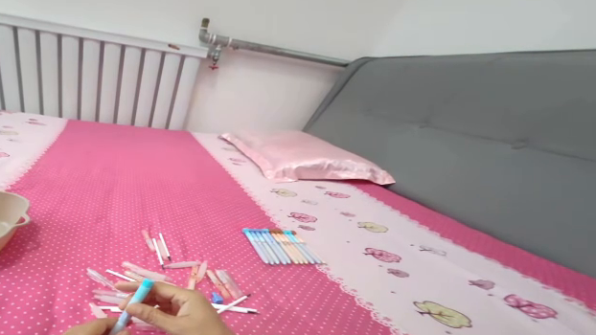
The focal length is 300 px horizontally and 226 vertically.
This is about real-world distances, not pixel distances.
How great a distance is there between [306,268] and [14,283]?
52.4 cm

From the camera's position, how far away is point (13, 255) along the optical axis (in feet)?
1.08

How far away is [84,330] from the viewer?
180 millimetres

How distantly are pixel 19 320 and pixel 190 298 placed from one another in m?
0.23

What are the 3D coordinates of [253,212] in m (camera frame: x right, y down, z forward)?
(-0.099, 0.146, 0.841)

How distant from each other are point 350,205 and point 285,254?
0.53 m

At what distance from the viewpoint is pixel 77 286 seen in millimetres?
323

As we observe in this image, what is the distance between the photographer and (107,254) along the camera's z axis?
0.43 m

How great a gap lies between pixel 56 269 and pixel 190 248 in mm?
257

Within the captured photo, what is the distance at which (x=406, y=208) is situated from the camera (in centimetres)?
124.9

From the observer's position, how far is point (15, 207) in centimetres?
40.0

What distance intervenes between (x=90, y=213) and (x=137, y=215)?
10.5 centimetres

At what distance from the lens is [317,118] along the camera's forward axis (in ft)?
6.97

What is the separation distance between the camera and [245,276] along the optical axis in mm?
507

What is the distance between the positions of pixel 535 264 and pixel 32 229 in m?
1.17

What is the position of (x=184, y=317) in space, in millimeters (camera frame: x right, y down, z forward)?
(-86, 171, 229)

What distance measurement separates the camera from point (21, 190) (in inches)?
21.70

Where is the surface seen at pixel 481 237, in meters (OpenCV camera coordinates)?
(0.484, 0.277, 1.097)
